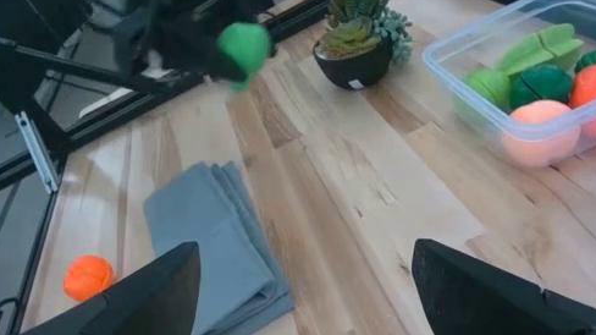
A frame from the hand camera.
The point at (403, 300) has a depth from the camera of 31 centimeters.
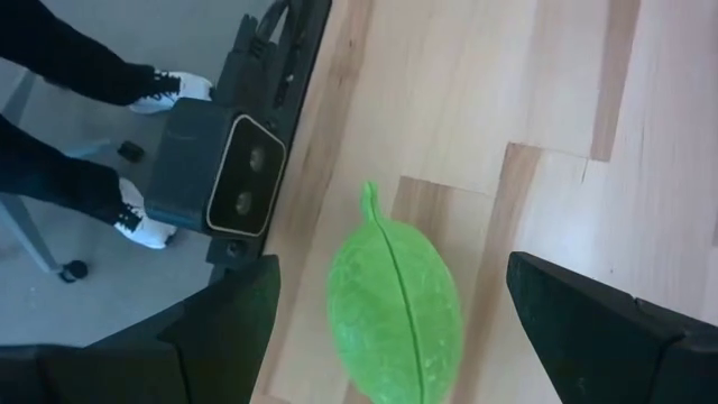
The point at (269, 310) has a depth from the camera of 10 centimeters.
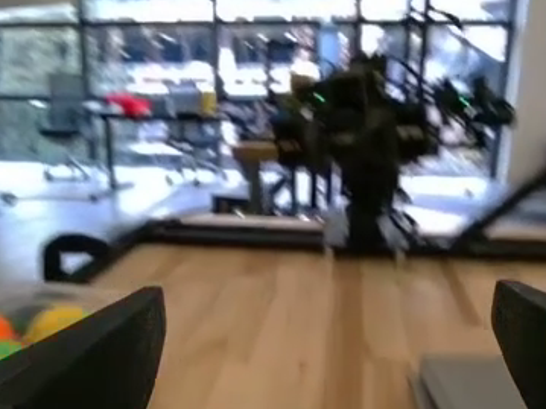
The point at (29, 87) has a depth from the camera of 486 centimeters.
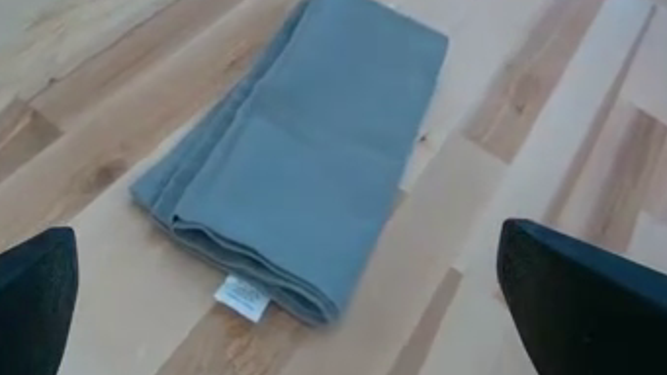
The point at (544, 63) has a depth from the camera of 53 centimeters.
